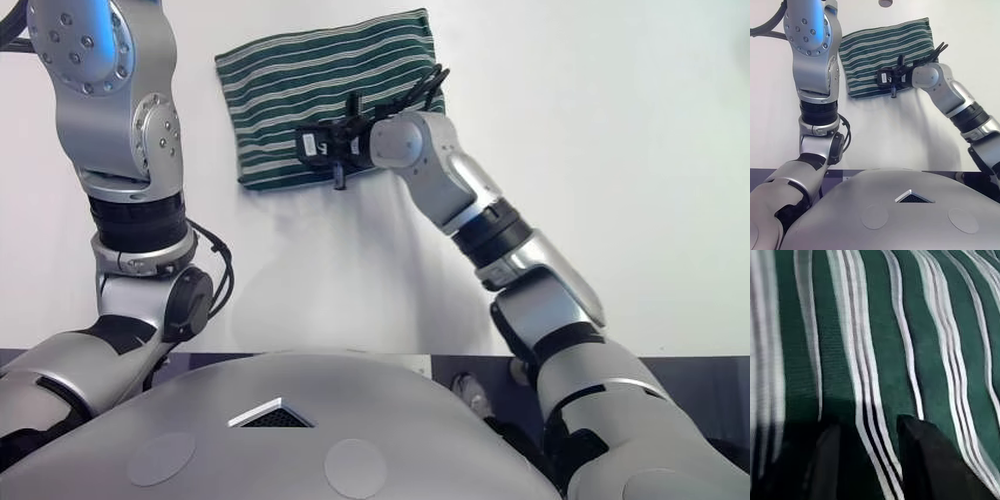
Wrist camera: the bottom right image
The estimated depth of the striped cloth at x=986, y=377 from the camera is 14.4cm.
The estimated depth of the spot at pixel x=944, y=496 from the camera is 6.3cm.
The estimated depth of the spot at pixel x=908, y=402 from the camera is 11.6cm.
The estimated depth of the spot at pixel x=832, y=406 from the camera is 10.1cm.
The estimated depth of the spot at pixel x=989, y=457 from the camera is 13.6cm.
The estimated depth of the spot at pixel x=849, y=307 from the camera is 11.5cm.
